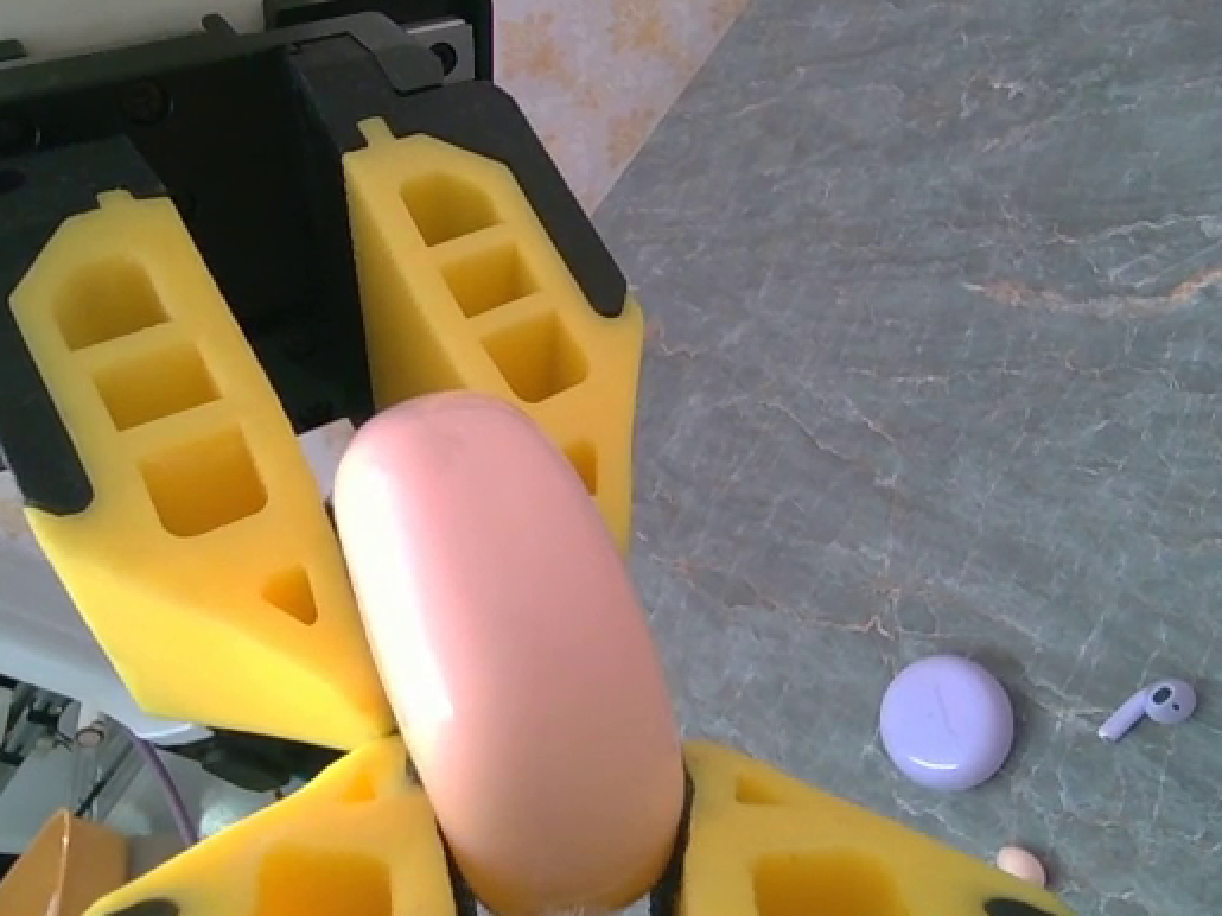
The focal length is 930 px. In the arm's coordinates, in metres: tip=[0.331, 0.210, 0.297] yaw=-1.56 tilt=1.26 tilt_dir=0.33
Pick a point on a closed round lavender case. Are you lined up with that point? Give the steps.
Closed round lavender case: pixel (947, 722)
Going straight down, the gripper lands at: (580, 796)
Error right in the image ≈ -0.070 m, after correcting for the viewing angle (in raw pixels, the point is right of the landing spot)
Error up in the image ≈ 0.102 m
Image right, in the arm's axes = (cos(yaw), sin(yaw)) = (cos(-1.56), sin(-1.56)) = (0.011, -1.000)
Image up, in the arm's axes = (-sin(yaw), cos(yaw)) = (1.000, 0.011)
Move = error right × image right + error up × image up = -0.070 × (0.011, -1.000) + 0.102 × (1.000, 0.011) = (0.101, 0.071) m
Goal = tip + move = (0.331, 0.210) + (0.101, 0.071) = (0.432, 0.281) m
Length of the move = √(0.101² + 0.071²) = 0.123 m
Lined up (within 0.02 m)? 0.123 ≥ 0.02, so no
